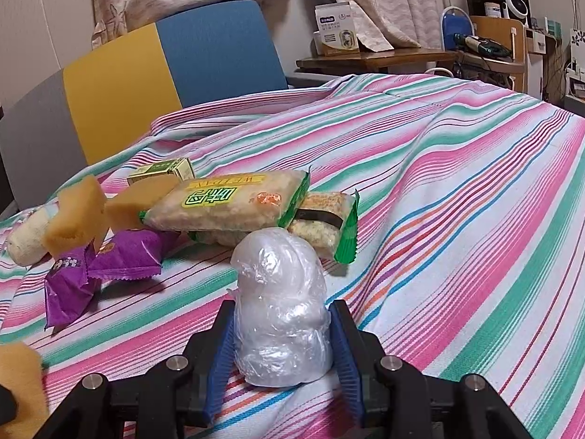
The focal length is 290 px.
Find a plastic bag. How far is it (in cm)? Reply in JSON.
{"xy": [282, 319], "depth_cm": 9.9}
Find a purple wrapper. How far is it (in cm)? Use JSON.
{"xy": [68, 285], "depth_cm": 14.9}
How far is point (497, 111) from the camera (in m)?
0.312
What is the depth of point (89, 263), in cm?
16.1
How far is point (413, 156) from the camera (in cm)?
21.2
